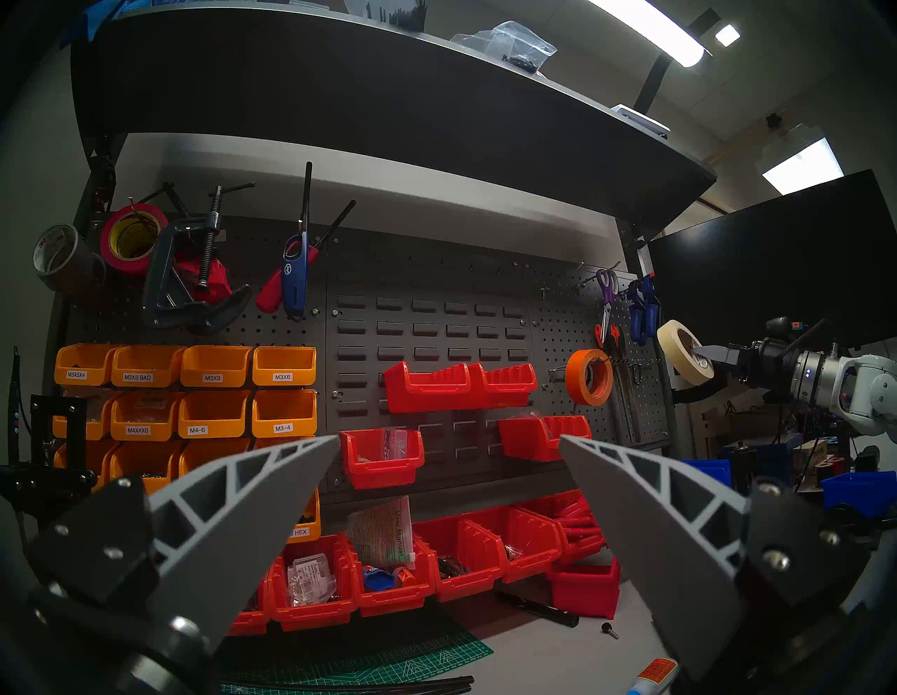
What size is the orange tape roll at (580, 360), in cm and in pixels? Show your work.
Actual size ≈ 11.2 cm
Opposite edges: (589, 350), (589, 405)
Size in the image = 405 − 350 = 55 px
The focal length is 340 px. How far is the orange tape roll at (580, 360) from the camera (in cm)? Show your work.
Distance from the camera = focal length × actual size ÷ size in the image = 340 × 11.2 ÷ 55 = 69.2 cm
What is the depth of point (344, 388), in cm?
60.7
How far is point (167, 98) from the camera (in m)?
0.47
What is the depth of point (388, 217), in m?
0.85
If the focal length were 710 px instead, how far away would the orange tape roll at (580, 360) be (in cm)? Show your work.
Distance from the camera = focal length × actual size ÷ size in the image = 710 × 11.2 ÷ 55 = 144.6 cm
